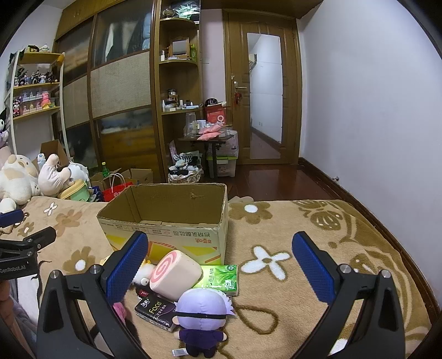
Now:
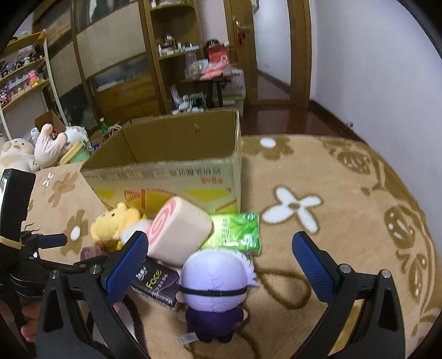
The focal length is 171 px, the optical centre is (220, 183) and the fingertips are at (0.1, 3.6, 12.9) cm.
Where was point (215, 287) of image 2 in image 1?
[203, 311]
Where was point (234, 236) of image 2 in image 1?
[218, 280]
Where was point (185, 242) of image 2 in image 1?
[181, 283]
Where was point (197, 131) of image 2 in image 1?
[193, 199]
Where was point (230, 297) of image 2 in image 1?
[213, 319]
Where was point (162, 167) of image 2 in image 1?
[168, 229]
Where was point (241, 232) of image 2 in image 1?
[223, 278]
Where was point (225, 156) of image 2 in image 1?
[213, 224]
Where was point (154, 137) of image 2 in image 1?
[157, 199]
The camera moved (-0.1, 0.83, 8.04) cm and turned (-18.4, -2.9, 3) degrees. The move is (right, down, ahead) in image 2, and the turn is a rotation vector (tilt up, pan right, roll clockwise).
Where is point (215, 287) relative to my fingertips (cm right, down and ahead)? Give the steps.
Same point in image 1: (203, 311)
Lens distortion: too large to triangulate
Depth ≈ 12.8 cm
Right of the camera ≈ -0.4 cm
Down from the camera ≈ 8.9 cm
Offset = (right, down, depth) − fingertips = (-0.4, 8.9, 12.8) − (0.1, 3.6, 12.9) = (-0.5, 5.3, -0.1) cm
Is that point where the fingertips would close? no
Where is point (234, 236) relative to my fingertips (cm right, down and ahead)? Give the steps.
Same point in image 1: (218, 280)
Lens distortion: too large to triangulate
Depth ≈ 19.4 cm
Right of the camera ≈ 1.7 cm
Down from the camera ≈ 6.2 cm
Offset = (right, down, depth) − fingertips = (1.7, 6.2, 19.4) − (0.1, 3.6, 12.9) = (1.6, 2.6, 6.5) cm
Is that point where the fingertips would close? no
